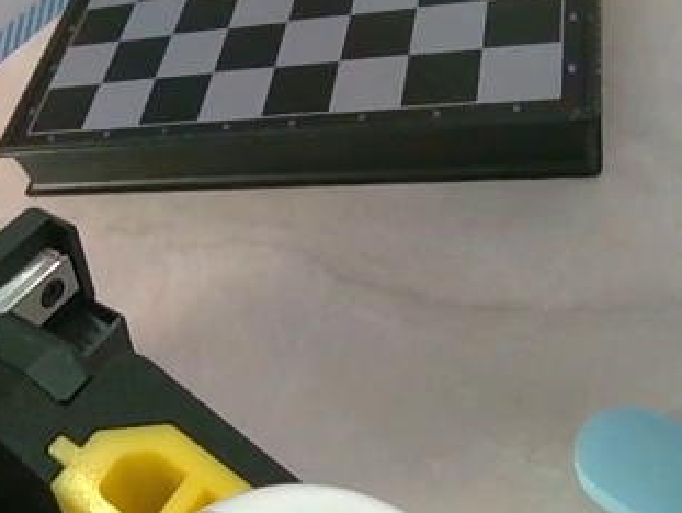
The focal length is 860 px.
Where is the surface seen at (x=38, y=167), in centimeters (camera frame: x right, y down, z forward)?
(-19.4, -5.7, 53.5)

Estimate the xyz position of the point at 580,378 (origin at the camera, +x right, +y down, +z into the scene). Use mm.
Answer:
(105, 54, 397)

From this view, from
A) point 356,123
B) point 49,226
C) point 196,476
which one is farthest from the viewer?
point 356,123

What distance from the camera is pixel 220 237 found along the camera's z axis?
49.5 centimetres

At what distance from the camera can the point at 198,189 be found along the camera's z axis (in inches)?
20.54

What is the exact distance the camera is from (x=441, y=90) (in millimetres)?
465

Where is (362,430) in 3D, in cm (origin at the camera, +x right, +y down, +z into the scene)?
(0.9, 8.1, 40.4)

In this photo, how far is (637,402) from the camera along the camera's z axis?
385mm

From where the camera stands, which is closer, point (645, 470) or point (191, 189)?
point (645, 470)

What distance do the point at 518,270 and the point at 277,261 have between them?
12.8 centimetres

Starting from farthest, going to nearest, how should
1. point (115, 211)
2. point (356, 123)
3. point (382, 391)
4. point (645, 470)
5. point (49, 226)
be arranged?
point (115, 211) → point (356, 123) → point (382, 391) → point (645, 470) → point (49, 226)

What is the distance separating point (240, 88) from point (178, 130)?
44mm

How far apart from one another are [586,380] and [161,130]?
0.889 ft

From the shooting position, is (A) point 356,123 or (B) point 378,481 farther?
(A) point 356,123

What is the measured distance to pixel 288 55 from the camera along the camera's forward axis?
512 millimetres

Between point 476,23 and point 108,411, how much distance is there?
0.408m

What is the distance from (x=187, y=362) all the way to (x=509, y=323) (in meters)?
0.164

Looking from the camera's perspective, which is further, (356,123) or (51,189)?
(51,189)

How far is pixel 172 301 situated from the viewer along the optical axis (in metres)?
0.475

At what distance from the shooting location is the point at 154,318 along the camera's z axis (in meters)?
0.471

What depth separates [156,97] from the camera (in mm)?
520

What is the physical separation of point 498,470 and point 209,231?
0.217 metres

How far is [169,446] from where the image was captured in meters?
0.126
